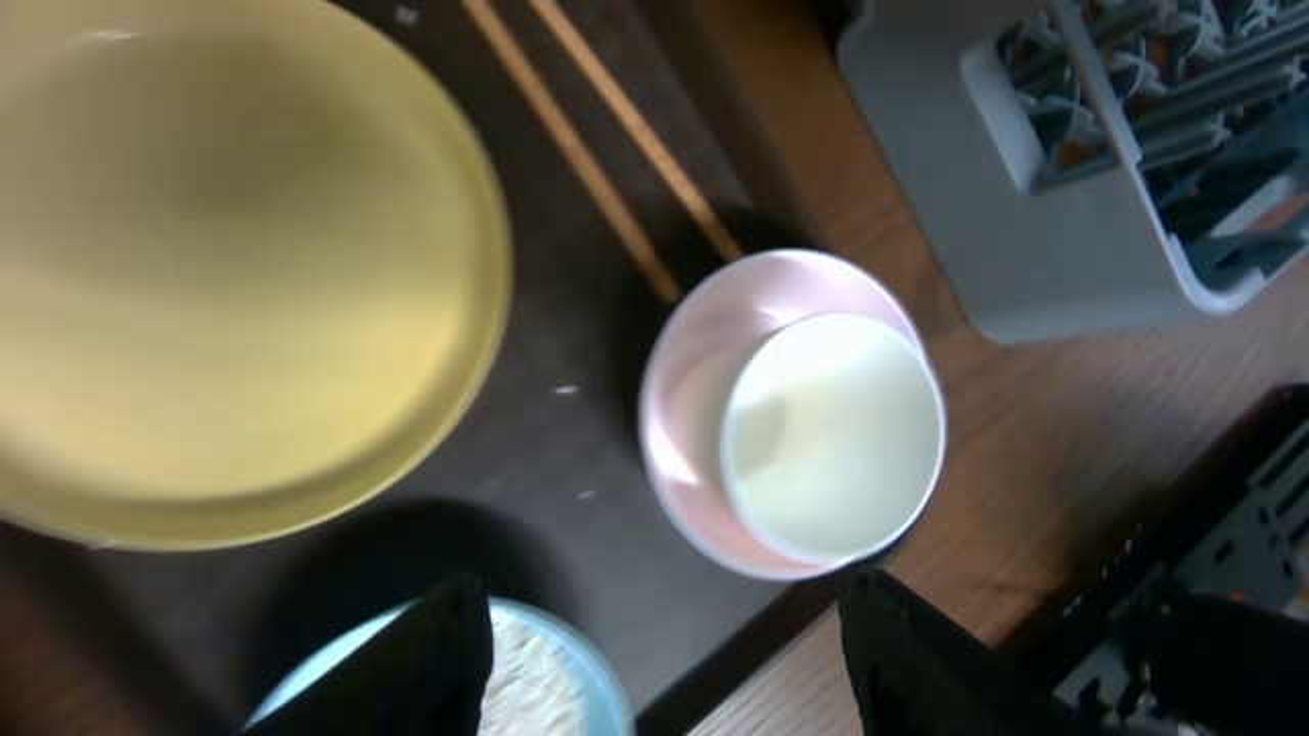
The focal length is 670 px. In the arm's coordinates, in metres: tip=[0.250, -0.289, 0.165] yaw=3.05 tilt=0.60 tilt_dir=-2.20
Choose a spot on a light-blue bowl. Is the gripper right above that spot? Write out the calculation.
Light-blue bowl: pixel (598, 681)
Where the gripper would land: (510, 474)
Gap right in the image ≈ 0.027 m
Gap up in the image ≈ -0.070 m
Image right, in the arm's axes = (cos(yaw), sin(yaw)) = (cos(3.05), sin(3.05)) = (-0.996, 0.091)
Image up, in the arm's axes = (-sin(yaw), cos(yaw)) = (-0.091, -0.996)
Move = gap right * image right + gap up * image up = 0.027 * (-0.996, 0.091) + (-0.070) * (-0.091, -0.996) = (-0.021, 0.072) m
Target = tip + move = (0.250, -0.289) + (-0.021, 0.072) = (0.229, -0.217) m
Distance to move = sqrt((-0.021)^2 + 0.072^2) = 0.075 m
Lined up (within 0.02 m)? 0.075 >= 0.02, so no
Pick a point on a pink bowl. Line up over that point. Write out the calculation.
Pink bowl: pixel (780, 287)
Where the gripper would land: (510, 474)
Gap right in the image ≈ 0.093 m
Gap up in the image ≈ 0.072 m
Image right, in the arm's axes = (cos(yaw), sin(yaw)) = (cos(3.05), sin(3.05)) = (-0.996, 0.091)
Image up, in the arm's axes = (-sin(yaw), cos(yaw)) = (-0.091, -0.996)
Move = gap right * image right + gap up * image up = 0.093 * (-0.996, 0.091) + 0.072 * (-0.091, -0.996) = (-0.099, -0.063) m
Target = tip + move = (0.250, -0.289) + (-0.099, -0.063) = (0.151, -0.352) m
Distance to move = sqrt((-0.099)^2 + (-0.063)^2) = 0.117 m
Lined up already (within 0.02 m)? 0.117 >= 0.02, so no
